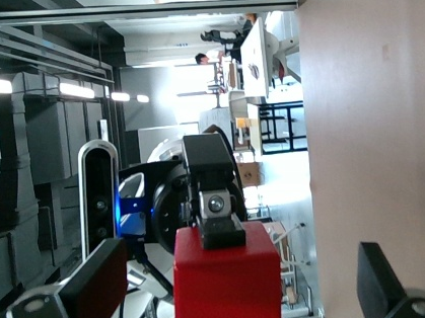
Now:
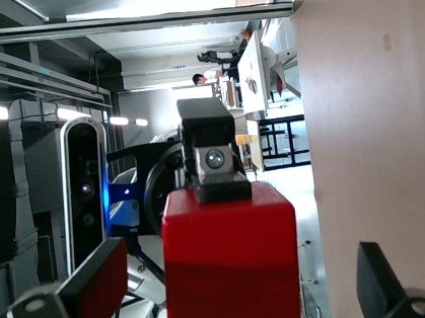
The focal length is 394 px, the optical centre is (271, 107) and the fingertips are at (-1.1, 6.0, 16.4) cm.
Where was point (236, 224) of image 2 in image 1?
[235, 269]
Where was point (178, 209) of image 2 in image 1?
[185, 253]
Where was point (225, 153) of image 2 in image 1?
[225, 199]
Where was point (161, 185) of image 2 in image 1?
[167, 205]
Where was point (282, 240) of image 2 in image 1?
[269, 285]
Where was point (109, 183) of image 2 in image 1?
[120, 198]
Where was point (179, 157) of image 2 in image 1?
[183, 182]
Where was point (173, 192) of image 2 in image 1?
[181, 230]
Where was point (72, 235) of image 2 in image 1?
[88, 245]
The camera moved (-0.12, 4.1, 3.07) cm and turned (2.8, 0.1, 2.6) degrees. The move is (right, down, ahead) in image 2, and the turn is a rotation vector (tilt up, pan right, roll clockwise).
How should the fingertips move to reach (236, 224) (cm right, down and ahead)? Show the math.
Same point in image 1: (235, 269)
Lens distortion: small
Without the rotation = (235, 269) rotated by (-2.8, -0.1, -2.6) degrees = (242, 294)
Parallax in y = 294 − 224 = 70 px
Pixels from centre = 294 − 107 = 187 px
Depth = (focal length × move down − pixels from centre × move ahead) ÷ parallax = (394 × 4.1 − 187 × 3.07) ÷ 70 = (1615.4 − 574.09) ÷ 70 = 1041.31 ÷ 70 = 14.9 cm
Right of the camera = (x − centre x) × depth ÷ focal length = (236 − 271) × 14.9 ÷ 394 = -1.3 cm
Down from the camera = (y − centre y) × depth ÷ focal length = (224 − 107) × 14.9 ÷ 394 = 4.4 cm
Offset = (right, down, depth) − fingertips = (-1.3, 4.4, 14.9) − (-1.1, 6.0, 16.4) = (-0.2, -1.6, -1.5) cm
If I closed now, would that point be between the fingertips? maybe
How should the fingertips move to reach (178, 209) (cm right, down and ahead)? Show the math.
Same point in image 1: (185, 253)
Lens distortion: small
Without the rotation = (185, 253) rotated by (-2.8, -0.1, -2.6) degrees = (190, 279)
Parallax in y = 279 − 209 = 70 px
Pixels from centre = 279 − 107 = 172 px
Depth = (focal length × move down − pixels from centre × move ahead) ÷ parallax = (394 × 4.1 − 172 × 3.07) ÷ 70 = (1615.4 − 528.04) ÷ 70 = 1087.36 ÷ 70 = 15.5 cm
Right of the camera = (x − centre x) × depth ÷ focal length = (178 − 271) × 15.5 ÷ 394 = -3.7 cm
Down from the camera = (y − centre y) × depth ÷ focal length = (209 − 107) × 15.5 ÷ 394 = 4.0 cm
Offset = (right, down, depth) − fingertips = (-3.7, 4.0, 15.5) − (-1.1, 6.0, 16.4) = (-2.6, -2.0, -0.9) cm
If I closed now, would that point be between the fingertips? no
